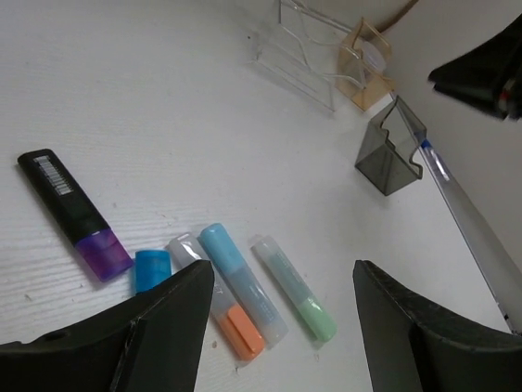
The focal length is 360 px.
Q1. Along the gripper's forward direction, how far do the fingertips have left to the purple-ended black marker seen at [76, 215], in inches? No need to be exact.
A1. 3

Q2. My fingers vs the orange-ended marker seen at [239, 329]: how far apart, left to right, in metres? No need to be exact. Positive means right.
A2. -0.04

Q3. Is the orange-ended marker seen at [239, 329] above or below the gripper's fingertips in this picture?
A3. below

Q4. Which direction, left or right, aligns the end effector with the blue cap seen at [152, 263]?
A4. left

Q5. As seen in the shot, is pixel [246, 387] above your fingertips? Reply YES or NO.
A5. NO

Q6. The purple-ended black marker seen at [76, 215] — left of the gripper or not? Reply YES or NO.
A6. YES

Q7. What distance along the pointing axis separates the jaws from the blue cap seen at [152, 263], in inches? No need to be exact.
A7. 3

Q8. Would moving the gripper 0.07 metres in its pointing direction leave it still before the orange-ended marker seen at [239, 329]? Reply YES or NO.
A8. NO

